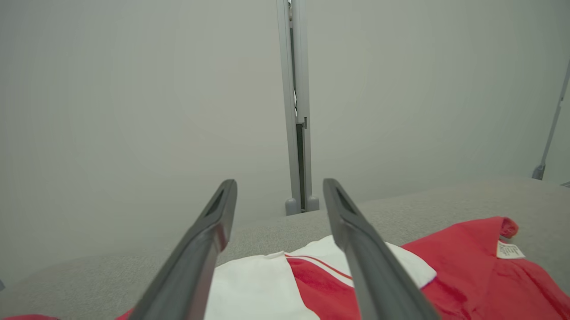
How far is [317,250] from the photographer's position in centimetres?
27.6

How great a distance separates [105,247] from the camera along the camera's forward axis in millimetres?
637

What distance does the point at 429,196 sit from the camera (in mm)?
439

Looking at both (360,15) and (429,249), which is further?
(360,15)

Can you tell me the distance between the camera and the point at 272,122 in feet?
2.078

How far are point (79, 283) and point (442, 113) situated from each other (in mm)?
979

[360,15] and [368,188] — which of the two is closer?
[360,15]

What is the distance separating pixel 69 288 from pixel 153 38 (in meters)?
0.535

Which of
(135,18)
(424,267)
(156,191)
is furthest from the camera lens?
(156,191)

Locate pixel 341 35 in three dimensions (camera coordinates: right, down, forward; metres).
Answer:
(0.151, -0.375, 0.583)

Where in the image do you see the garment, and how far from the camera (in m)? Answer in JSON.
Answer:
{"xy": [454, 266], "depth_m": 0.228}

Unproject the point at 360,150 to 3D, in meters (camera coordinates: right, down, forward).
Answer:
(0.242, -0.069, 0.708)

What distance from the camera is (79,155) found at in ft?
1.791

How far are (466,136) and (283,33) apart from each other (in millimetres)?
724

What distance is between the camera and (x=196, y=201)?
658mm

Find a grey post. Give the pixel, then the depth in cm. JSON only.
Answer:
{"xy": [296, 111], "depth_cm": 64.8}

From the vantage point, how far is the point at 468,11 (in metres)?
0.607

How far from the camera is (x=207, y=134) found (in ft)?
1.980

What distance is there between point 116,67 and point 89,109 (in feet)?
0.418
